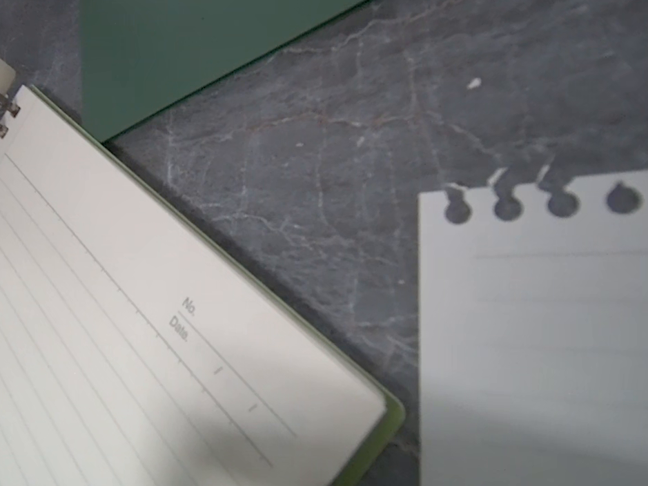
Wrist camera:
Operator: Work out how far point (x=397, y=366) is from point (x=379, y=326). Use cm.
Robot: 0.9
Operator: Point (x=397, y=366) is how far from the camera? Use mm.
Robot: 108
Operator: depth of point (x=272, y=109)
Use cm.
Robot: 13.9
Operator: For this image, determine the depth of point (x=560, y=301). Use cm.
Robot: 10.5
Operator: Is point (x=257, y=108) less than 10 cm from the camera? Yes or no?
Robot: No
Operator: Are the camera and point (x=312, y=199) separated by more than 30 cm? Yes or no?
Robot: No
